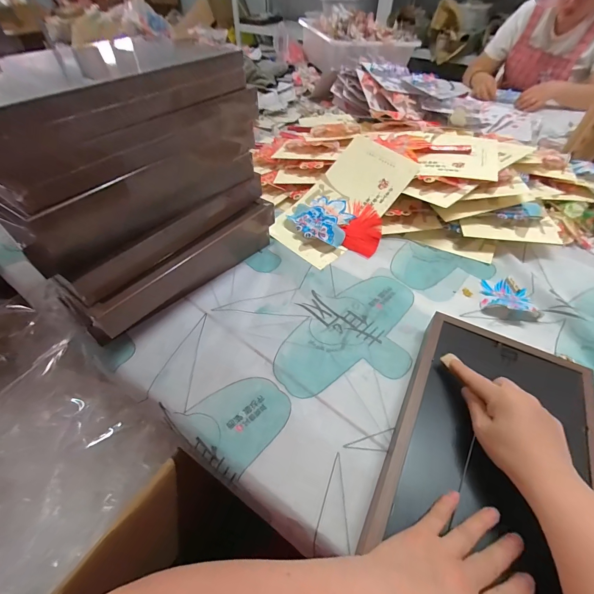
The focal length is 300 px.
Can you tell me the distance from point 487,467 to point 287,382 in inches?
9.72

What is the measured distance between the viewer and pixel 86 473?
1.597 ft

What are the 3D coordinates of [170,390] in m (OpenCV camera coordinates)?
(-0.173, 0.129, 0.416)

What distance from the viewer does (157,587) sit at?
0.25 m

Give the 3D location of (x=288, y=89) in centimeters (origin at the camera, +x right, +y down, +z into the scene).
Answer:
(-3.4, -84.5, 123.8)

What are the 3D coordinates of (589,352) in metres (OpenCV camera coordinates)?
(0.434, 0.083, 0.451)

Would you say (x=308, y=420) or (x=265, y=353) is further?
(x=265, y=353)

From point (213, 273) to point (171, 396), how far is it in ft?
0.74

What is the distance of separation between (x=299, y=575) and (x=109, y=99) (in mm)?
485

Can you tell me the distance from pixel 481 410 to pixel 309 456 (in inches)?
7.84

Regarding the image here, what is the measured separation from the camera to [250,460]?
0.36m

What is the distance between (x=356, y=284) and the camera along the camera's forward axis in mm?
554

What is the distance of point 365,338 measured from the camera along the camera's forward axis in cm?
47.9

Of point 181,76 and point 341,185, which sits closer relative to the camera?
point 181,76

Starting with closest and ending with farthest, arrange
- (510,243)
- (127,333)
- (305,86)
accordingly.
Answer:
(127,333), (510,243), (305,86)

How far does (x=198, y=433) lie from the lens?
15.14 inches

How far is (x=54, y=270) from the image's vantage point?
1.227 feet

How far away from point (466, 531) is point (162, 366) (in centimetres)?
39.9

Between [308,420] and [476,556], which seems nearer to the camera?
[476,556]

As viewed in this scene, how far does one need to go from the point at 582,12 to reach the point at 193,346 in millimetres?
1895

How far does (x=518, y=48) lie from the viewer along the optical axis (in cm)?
134.0

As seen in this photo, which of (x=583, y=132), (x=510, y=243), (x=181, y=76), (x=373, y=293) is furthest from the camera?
(x=583, y=132)

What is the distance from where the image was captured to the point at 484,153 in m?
0.65
